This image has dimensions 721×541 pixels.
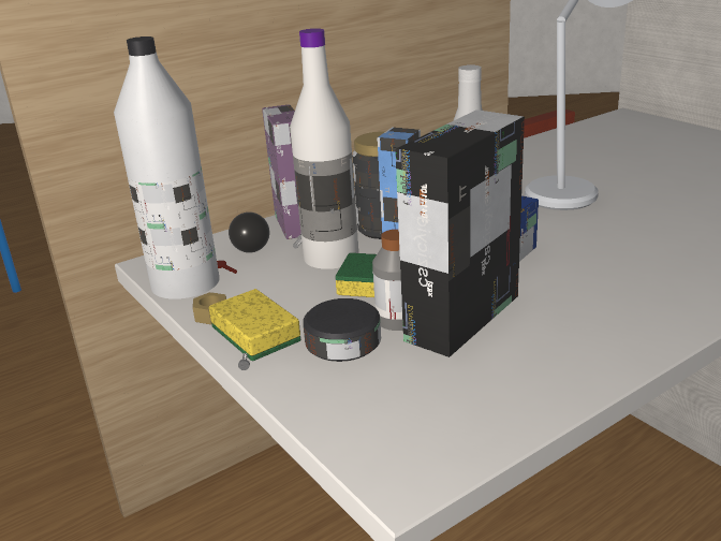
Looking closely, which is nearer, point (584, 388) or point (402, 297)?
point (584, 388)

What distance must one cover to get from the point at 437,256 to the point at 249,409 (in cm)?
25.0

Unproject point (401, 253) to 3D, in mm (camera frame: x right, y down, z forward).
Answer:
(43, -17, 806)

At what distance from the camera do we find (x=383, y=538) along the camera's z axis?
624mm

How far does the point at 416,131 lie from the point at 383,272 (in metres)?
0.22

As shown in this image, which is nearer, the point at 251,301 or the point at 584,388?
the point at 584,388

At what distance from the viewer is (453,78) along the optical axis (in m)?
1.80

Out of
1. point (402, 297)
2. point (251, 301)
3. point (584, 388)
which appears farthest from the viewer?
point (251, 301)

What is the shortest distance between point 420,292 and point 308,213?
0.25 m

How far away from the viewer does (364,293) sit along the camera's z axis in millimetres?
950

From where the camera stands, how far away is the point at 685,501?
5.282 ft

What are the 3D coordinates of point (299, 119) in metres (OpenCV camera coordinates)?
(-0.074, -0.186, 0.952)

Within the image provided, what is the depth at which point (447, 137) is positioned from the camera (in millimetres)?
776

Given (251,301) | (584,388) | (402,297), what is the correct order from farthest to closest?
1. (251,301)
2. (402,297)
3. (584,388)

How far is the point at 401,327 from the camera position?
2.879 ft

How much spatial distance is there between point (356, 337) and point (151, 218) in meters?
0.30

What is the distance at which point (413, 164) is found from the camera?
0.75 meters

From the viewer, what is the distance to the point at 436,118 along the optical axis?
1.81 meters

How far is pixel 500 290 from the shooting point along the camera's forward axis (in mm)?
885

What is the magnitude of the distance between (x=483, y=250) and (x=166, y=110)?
1.279 ft

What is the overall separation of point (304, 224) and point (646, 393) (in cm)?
47.6

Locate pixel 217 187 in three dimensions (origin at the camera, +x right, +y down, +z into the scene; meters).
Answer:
(-0.284, -0.165, 1.540)
